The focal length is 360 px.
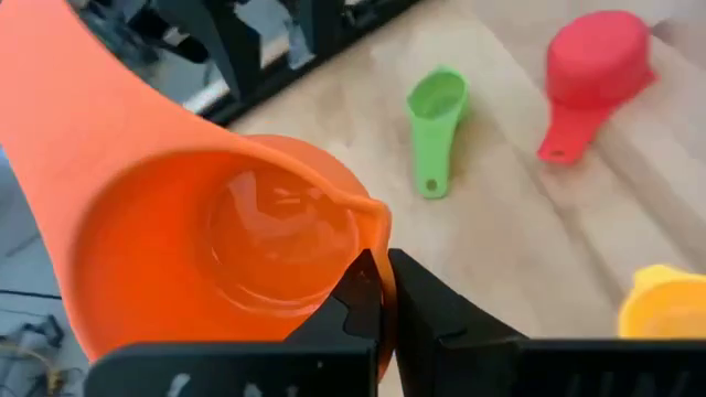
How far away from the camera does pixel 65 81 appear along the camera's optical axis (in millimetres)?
100

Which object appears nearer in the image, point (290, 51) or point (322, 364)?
point (322, 364)

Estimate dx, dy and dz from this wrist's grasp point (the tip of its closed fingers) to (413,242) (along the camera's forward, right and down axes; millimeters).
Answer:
(207, 41, 16)

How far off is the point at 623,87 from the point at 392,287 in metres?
0.294

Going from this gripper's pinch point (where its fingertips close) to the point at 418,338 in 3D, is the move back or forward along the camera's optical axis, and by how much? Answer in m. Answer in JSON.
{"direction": "back", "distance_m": 0.039}

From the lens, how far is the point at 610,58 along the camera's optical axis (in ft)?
0.863

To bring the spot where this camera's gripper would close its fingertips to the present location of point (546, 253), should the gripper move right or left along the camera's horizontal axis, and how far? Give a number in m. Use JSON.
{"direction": "right", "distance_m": 0.128}

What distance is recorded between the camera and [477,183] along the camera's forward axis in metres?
0.312

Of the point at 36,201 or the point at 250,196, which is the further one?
the point at 250,196

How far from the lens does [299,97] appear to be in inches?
20.66

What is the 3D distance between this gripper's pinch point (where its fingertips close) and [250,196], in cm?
6.2

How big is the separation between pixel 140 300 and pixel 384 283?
0.290 ft

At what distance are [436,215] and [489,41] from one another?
0.691 feet

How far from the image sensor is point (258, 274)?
141 mm

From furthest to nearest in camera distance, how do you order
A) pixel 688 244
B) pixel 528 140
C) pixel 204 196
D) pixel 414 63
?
1. pixel 414 63
2. pixel 528 140
3. pixel 688 244
4. pixel 204 196

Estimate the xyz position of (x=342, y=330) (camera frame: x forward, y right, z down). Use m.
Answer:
(0.058, -0.002, 0.021)

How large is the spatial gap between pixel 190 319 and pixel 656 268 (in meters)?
0.235

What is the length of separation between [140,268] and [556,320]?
0.793 feet

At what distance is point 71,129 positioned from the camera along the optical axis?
100 mm

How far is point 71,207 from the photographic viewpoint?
101 millimetres

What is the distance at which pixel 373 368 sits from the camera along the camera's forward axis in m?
0.036

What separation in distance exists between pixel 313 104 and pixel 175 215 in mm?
396

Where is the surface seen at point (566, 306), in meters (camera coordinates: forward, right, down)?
(0.236, 0.140, 0.069)

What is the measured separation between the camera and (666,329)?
7.76 inches

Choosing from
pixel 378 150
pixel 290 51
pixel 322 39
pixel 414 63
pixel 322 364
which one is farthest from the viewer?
pixel 290 51

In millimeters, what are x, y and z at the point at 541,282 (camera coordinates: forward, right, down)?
(250, 130, 57)

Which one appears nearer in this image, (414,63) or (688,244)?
(688,244)
